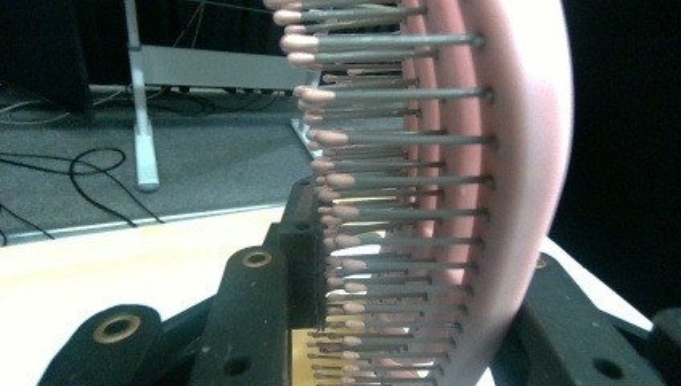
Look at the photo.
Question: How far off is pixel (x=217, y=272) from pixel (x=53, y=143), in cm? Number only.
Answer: 144.6

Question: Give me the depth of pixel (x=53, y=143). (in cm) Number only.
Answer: 133.7

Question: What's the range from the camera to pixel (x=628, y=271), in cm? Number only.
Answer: 102.4

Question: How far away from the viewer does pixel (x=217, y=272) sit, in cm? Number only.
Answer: 32.3

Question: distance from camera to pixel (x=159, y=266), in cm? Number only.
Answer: 32.4

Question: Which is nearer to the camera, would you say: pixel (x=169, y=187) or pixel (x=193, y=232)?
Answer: pixel (x=193, y=232)

